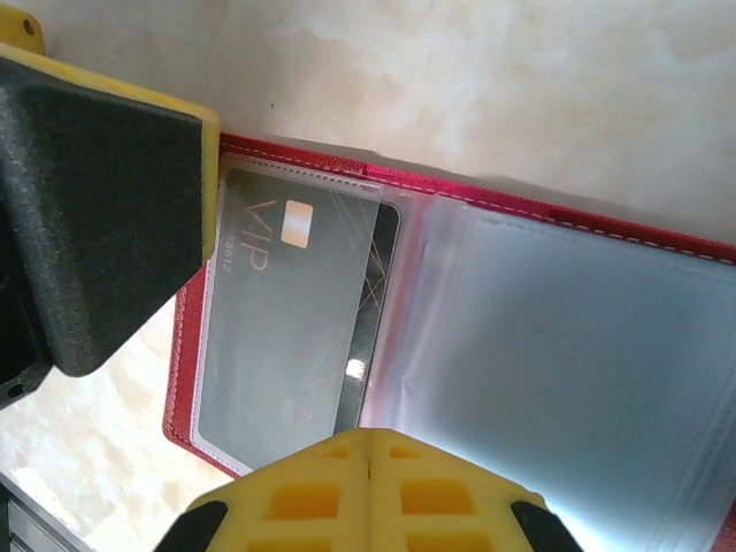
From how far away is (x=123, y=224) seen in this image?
8.3cm

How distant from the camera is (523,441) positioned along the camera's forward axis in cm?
10.5

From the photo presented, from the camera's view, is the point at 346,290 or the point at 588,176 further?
the point at 346,290

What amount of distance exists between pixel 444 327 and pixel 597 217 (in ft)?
0.134

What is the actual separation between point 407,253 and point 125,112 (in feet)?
0.212

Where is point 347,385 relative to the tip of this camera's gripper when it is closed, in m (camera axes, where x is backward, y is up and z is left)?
(-0.030, 0.007, 0.006)

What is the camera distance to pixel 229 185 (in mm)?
129

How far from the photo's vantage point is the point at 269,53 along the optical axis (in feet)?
0.385

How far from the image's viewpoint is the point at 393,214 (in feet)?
0.358

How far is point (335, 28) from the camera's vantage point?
0.354 feet

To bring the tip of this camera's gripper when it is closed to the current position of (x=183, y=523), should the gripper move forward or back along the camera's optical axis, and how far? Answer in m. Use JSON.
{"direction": "back", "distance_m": 0.034}

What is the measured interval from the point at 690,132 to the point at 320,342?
9.5cm

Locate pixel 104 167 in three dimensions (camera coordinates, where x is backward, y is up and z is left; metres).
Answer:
(-0.074, 0.019, 0.044)

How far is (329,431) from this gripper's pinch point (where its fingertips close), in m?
0.039

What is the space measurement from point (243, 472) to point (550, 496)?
0.097m

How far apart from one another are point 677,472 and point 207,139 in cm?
11.9

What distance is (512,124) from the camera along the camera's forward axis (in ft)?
0.310

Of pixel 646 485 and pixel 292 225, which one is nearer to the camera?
pixel 646 485

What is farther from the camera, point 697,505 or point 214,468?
point 214,468

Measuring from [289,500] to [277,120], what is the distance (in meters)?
0.093

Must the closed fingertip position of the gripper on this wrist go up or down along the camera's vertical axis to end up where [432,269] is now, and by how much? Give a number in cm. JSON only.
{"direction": "up", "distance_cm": 3.8}

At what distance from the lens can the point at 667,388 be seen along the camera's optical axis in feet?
0.295

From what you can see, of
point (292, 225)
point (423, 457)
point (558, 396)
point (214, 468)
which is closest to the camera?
point (423, 457)

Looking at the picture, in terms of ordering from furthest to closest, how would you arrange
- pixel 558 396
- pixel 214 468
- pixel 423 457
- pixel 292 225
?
pixel 214 468
pixel 292 225
pixel 558 396
pixel 423 457

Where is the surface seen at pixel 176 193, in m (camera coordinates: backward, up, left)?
(-0.092, 0.018, 0.039)

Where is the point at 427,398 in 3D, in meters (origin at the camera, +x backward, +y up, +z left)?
(-0.114, -0.030, -0.015)

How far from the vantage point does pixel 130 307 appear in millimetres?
94
